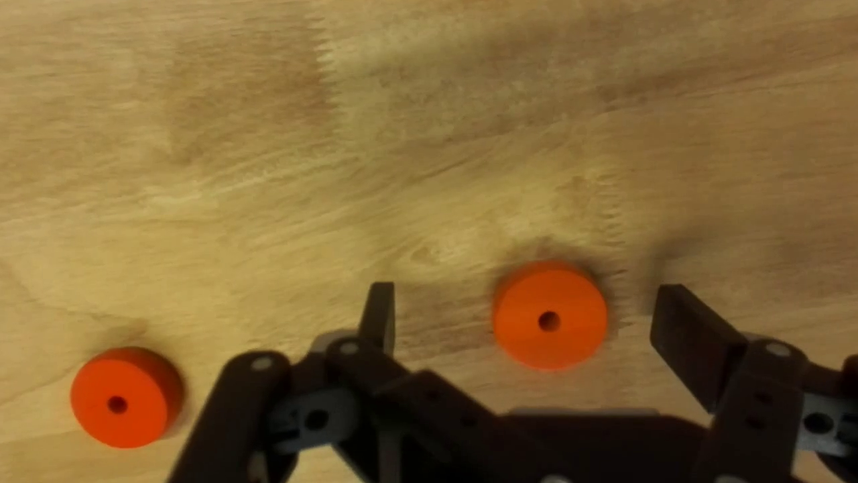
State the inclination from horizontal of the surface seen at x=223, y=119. 0°
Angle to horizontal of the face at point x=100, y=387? 1°
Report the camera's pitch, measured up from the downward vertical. 13°
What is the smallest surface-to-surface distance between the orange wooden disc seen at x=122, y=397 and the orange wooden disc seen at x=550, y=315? 117 millimetres
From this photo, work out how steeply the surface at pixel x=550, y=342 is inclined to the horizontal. 4°
